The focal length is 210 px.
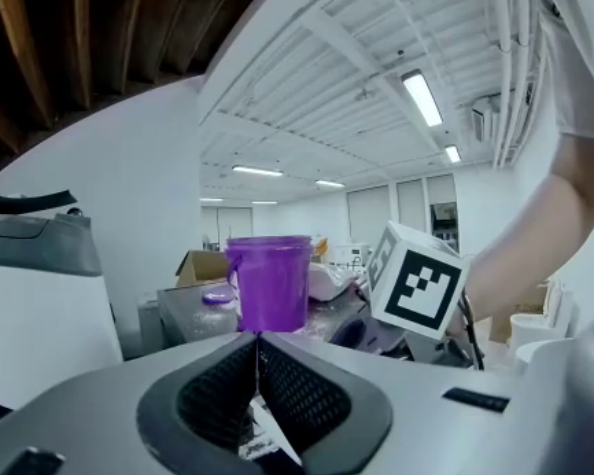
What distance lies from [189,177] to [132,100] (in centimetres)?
76.8

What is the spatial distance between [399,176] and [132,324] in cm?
563.7

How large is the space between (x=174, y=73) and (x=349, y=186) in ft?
14.241

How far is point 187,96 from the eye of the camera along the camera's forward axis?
1.379 metres

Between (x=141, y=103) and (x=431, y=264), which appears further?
(x=141, y=103)

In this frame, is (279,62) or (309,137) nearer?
(279,62)

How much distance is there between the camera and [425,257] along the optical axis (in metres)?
0.150

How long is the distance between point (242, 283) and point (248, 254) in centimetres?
5.6

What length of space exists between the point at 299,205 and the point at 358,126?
228.9 cm

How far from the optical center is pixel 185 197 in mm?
1527

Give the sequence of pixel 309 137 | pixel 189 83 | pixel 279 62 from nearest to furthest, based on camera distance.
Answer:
pixel 189 83 < pixel 279 62 < pixel 309 137

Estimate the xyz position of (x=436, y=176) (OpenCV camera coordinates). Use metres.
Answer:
(3.407, -1.407, 4.577)

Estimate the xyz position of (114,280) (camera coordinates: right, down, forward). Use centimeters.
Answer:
(-127.6, 33.1, 111.0)

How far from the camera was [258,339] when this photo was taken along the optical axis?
98 mm

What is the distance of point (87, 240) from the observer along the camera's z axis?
263 mm

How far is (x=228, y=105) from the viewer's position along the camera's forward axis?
7.626 ft

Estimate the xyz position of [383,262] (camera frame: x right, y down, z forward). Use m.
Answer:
(0.075, 0.022, 0.178)

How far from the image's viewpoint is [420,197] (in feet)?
15.259

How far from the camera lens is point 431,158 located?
4124 millimetres

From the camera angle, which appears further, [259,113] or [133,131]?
[259,113]

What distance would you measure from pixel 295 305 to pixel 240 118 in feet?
9.911

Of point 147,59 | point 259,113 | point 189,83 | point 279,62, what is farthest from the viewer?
point 259,113

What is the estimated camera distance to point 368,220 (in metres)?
4.884
